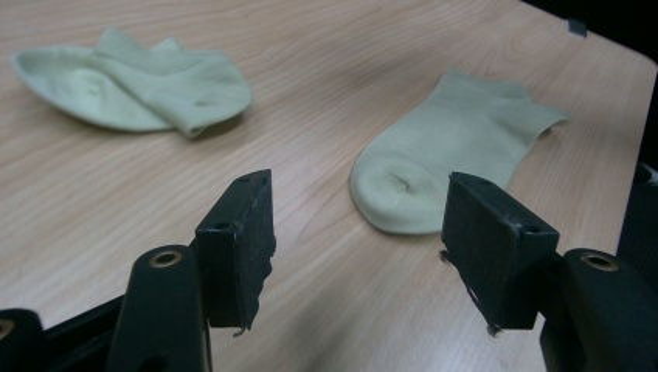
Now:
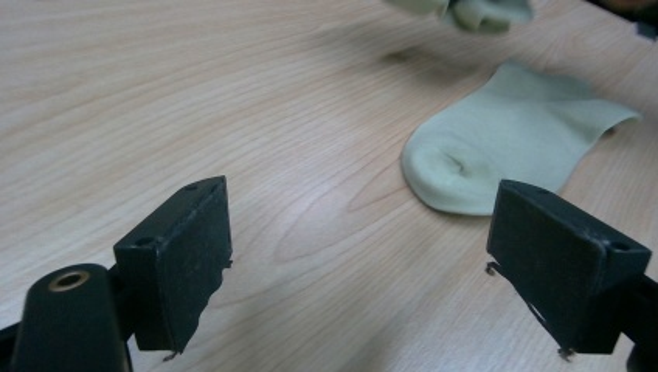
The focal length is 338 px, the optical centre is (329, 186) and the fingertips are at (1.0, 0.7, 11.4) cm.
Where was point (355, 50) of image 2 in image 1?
[302, 71]
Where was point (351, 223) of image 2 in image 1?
[304, 254]
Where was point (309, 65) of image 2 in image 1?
[256, 93]
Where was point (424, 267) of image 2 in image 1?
[375, 291]
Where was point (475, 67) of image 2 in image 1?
[419, 79]
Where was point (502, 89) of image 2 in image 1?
[444, 99]
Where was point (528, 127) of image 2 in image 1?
[469, 137]
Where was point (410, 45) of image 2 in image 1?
[356, 62]
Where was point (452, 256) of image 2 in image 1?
[401, 275]
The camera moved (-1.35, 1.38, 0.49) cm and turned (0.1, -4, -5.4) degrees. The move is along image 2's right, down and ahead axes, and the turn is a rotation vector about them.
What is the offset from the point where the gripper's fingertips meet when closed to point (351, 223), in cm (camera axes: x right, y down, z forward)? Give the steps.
In image 1: (304, 254)
Lens distortion: small
Corrected for the turn = (304, 254) rotated by (-0.1, 4, 5.4) degrees = (321, 253)
Shift in x = 321 - 351 = -30 px
Pixels from centre = 321 - 329 = -8 px
Depth = (focal length * move right - pixels from centre * move ahead) / shift = (338 * (-1.35) - (-8) * 0.49) / (-30) = (-456.3 - (-3.92)) / (-30) = -452.38 / (-30) = 15.1 cm
Right of the camera = (x - centre x) * depth / focal length = (351 - 329) * 15.1 / 338 = 1.0 cm
Down from the camera = (y - centre y) * depth / focal length = (223 - 186) * 15.1 / 338 = 1.7 cm
From the fingertips = (right, down, depth) - fingertips = (1.0, 1.7, 15.1) - (1.0, 0.7, 11.4) = (0.0, 1.0, 3.7) cm
If I closed now, would that point be between the fingertips? no
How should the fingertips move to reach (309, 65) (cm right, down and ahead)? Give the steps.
In image 1: (256, 93)
Lens distortion: small
Corrected for the turn = (256, 93) rotated by (-0.1, 4, 5.4) degrees = (289, 89)
Shift in y = 89 - 65 = 24 px
Pixels from centre = 89 - 186 = -97 px
Depth = (focal length * move down - pixels from centre * move ahead) / shift = (338 * 1.38 - (-97) * 0.49) / 24 = (466.44 - (-47.53)) / 24 = 513.97 / 24 = 21.4 cm
Right of the camera = (x - centre x) * depth / focal length = (309 - 329) * 21.4 / 338 = -1.3 cm
Down from the camera = (y - centre y) * depth / focal length = (65 - 186) * 21.4 / 338 = -7.7 cm
From the fingertips = (right, down, depth) - fingertips = (-1.3, -7.7, 21.4) - (1.0, 0.7, 11.4) = (-2.3, -8.4, 10.0) cm
If I closed now, would that point be between the fingertips? no
